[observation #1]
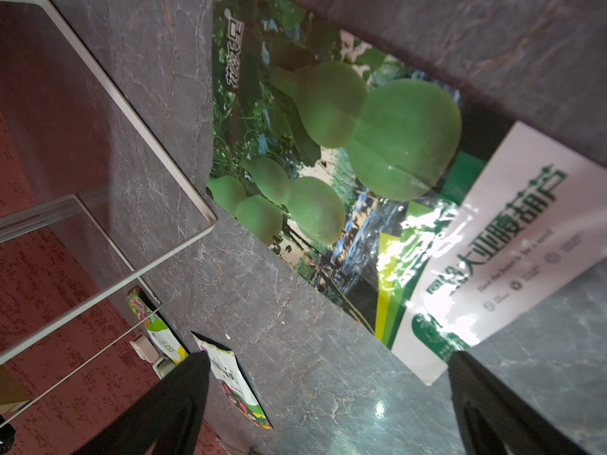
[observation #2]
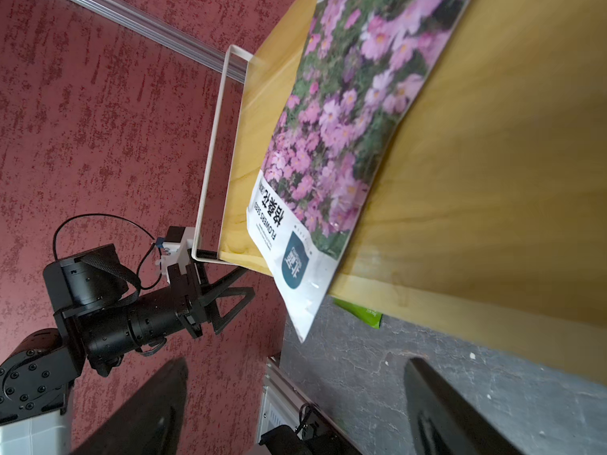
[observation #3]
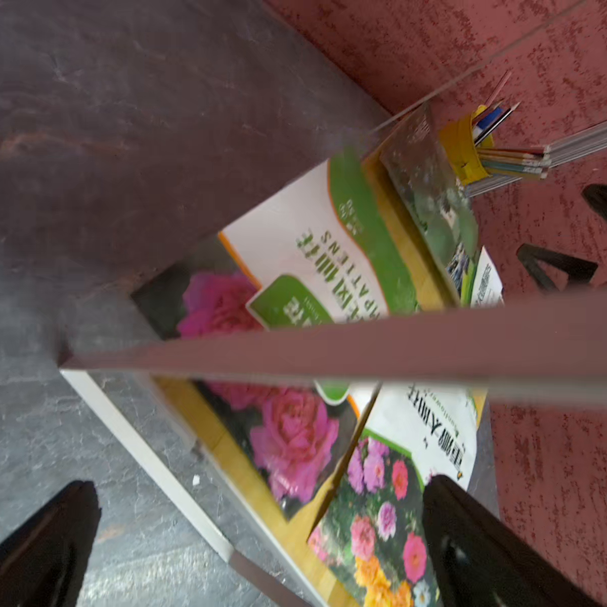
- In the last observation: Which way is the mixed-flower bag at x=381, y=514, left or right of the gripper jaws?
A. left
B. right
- B
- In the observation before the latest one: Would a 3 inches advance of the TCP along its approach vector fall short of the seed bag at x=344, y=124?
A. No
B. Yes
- A
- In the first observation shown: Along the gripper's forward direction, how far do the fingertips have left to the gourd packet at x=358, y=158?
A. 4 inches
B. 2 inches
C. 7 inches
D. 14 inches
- B
